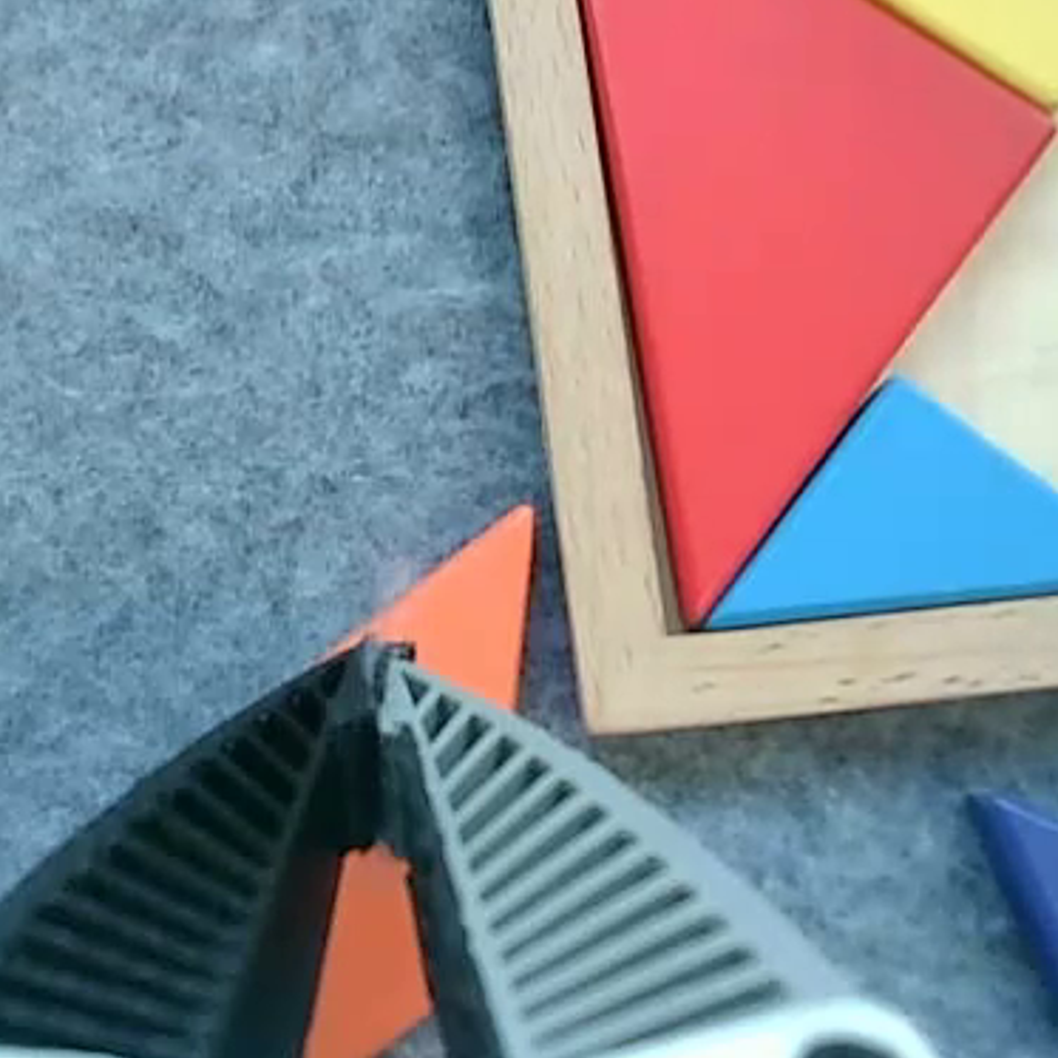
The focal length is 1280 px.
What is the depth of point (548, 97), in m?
0.144
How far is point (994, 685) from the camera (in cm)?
13.1
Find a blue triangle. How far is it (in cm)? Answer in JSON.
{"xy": [923, 514], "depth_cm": 13.3}
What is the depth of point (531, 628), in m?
0.142
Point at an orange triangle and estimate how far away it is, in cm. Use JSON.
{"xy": [460, 619], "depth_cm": 13.4}
